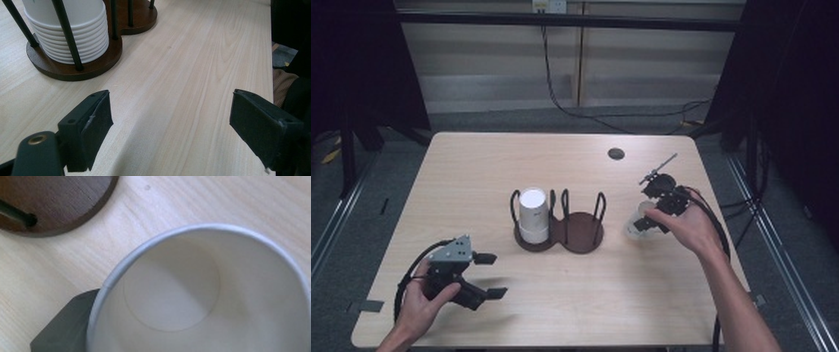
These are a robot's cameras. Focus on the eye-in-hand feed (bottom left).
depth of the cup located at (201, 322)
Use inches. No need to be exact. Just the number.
6
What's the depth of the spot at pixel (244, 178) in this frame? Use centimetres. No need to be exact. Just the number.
19
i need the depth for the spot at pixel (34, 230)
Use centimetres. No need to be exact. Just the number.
18
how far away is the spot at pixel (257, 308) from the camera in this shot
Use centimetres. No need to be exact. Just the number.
10
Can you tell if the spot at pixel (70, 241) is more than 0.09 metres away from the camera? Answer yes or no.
yes
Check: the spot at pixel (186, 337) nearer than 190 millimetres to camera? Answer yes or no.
yes
